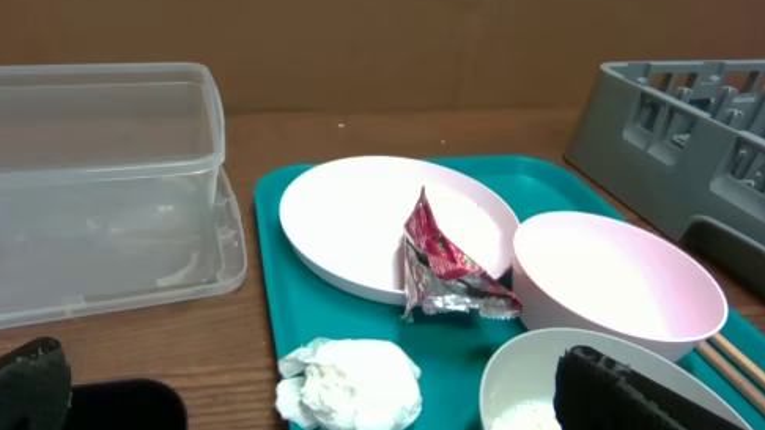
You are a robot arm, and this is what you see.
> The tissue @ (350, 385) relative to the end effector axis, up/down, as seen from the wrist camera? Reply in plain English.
Move 124 mm down.
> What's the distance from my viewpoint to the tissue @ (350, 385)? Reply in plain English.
The camera is 248 mm from the tissue @ (350, 385).
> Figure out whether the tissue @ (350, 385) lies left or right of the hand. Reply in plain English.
right
